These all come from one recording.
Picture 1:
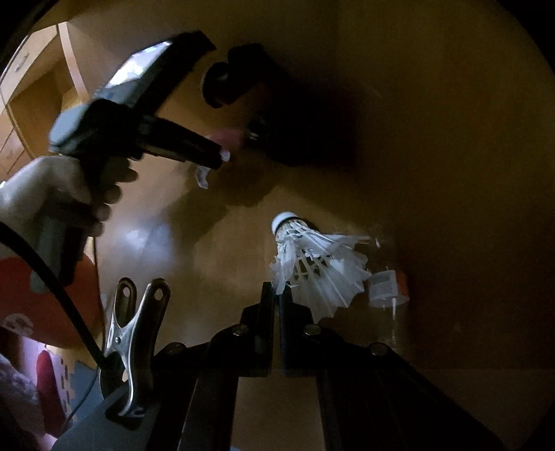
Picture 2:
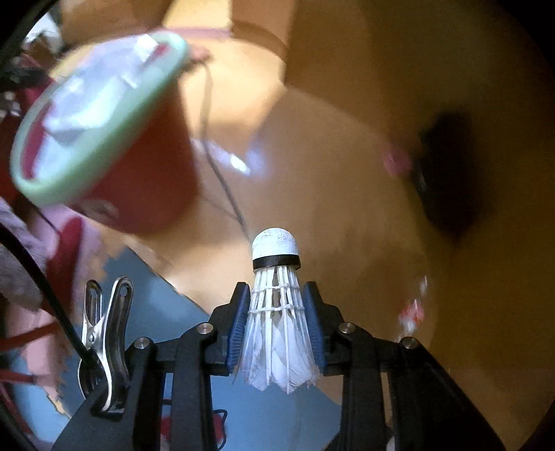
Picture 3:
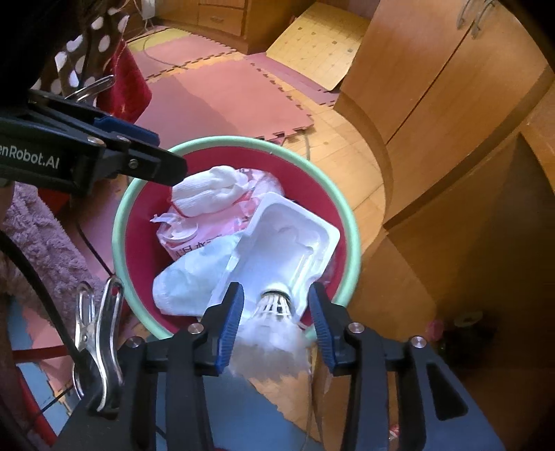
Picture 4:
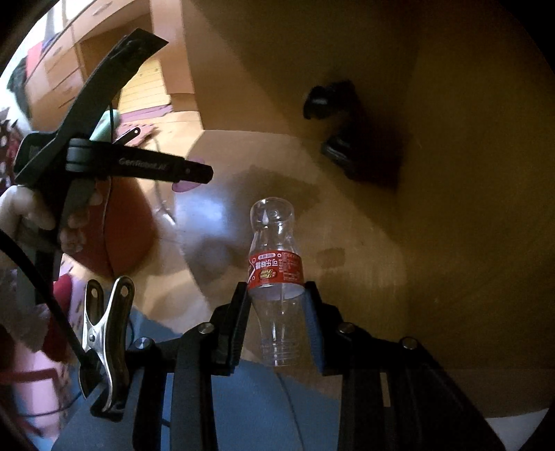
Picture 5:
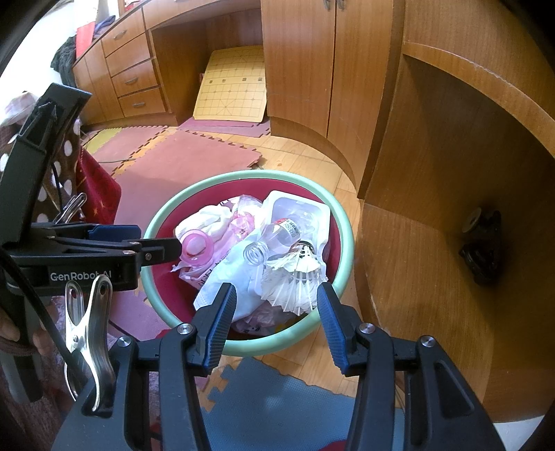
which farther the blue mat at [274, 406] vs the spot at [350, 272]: The blue mat at [274, 406]
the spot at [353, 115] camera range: 43 cm
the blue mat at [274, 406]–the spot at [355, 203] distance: 56 cm
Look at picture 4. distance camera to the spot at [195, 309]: 33 cm
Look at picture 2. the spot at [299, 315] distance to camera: 9 cm
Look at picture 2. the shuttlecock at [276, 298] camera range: 10 cm
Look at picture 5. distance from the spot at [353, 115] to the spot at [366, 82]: 12 cm
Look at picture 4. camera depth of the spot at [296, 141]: 38 cm
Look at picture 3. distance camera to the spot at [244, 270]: 17 cm
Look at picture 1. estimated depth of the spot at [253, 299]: 17 cm
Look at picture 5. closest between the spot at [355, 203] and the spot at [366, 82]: The spot at [366, 82]
